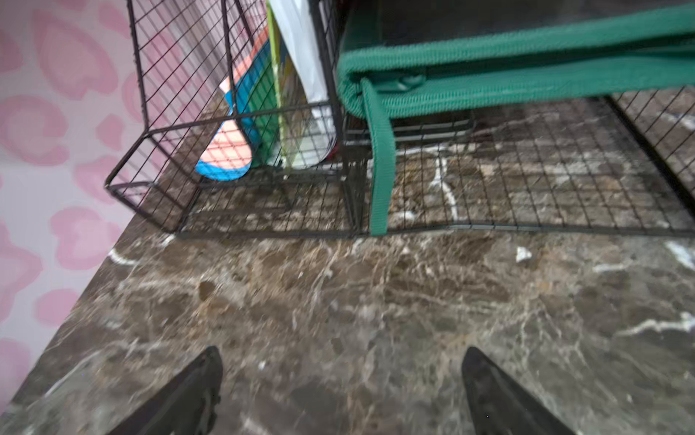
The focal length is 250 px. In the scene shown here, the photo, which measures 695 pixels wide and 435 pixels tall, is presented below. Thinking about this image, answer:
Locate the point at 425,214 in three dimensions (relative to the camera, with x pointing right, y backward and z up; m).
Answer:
(0.063, -0.204, 0.002)

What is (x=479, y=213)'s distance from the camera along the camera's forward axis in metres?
0.197

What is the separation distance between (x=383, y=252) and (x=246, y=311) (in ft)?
0.366

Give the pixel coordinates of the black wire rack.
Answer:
[242,151]

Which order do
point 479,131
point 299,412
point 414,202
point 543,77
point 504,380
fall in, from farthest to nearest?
point 479,131
point 414,202
point 299,412
point 543,77
point 504,380

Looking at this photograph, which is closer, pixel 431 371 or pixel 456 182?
pixel 431 371

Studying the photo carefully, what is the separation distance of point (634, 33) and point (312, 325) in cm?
20.2

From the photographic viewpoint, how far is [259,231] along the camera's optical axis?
0.223m

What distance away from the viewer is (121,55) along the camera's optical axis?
0.971 ft

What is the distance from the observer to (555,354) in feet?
0.462

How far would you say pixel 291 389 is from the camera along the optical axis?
153 mm

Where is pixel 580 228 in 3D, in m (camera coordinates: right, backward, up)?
(0.160, -0.177, -0.007)

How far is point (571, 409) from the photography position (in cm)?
12.8

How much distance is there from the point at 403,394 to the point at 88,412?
0.214 metres

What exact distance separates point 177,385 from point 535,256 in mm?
204

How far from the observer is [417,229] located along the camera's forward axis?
0.644ft

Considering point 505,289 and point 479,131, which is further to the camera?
point 479,131

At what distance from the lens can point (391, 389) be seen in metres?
0.144
